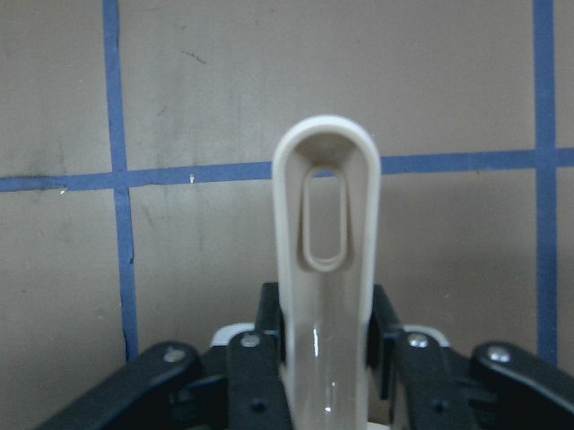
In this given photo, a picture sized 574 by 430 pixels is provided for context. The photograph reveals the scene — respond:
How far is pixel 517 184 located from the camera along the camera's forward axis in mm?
215

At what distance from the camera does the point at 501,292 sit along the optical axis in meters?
0.22

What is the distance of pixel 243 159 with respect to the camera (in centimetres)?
23.9

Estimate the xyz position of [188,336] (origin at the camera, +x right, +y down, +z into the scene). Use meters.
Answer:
(-0.061, 0.073, 0.247)

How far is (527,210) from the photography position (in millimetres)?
214

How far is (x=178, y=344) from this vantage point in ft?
0.34

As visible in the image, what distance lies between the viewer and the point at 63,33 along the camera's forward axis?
256 millimetres

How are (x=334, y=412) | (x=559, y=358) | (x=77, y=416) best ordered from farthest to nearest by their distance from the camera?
(x=559, y=358), (x=334, y=412), (x=77, y=416)

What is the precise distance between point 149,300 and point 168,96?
12.3cm

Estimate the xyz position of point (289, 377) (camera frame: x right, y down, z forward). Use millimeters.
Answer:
(-1, 54, 136)

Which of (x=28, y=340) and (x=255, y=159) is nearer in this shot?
(x=255, y=159)

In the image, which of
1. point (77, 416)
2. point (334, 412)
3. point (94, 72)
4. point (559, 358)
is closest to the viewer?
point (77, 416)

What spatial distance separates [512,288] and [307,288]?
0.428ft

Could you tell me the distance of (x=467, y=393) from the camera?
0.10m

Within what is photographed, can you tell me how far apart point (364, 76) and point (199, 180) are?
11.0cm

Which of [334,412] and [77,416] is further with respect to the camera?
[334,412]

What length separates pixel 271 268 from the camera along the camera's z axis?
0.779 feet

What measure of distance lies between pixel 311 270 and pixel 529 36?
0.565 ft

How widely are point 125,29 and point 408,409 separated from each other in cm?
25.6

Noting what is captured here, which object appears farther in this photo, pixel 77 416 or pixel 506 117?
pixel 506 117

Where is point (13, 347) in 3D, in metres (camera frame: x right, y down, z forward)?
(-0.180, 0.087, 0.267)

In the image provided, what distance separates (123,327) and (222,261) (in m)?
0.08

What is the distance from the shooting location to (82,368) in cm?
25.9
